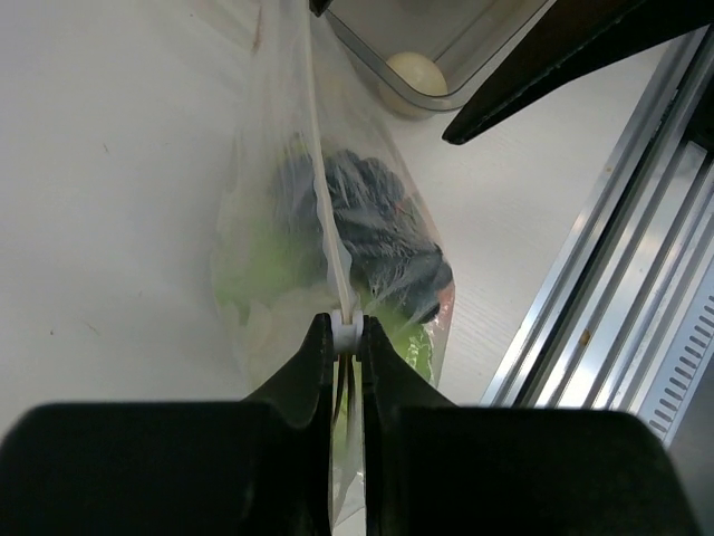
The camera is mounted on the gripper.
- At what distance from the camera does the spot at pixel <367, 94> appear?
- around 395 mm
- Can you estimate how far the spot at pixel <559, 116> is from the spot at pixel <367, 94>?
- around 186 mm
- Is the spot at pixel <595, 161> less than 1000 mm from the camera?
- yes
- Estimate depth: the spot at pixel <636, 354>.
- around 393 mm
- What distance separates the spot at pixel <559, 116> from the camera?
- around 413 mm
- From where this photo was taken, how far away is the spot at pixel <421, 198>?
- around 393 mm
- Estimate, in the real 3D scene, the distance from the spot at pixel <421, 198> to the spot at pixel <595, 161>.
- around 175 mm
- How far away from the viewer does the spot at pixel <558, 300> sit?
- around 395 mm
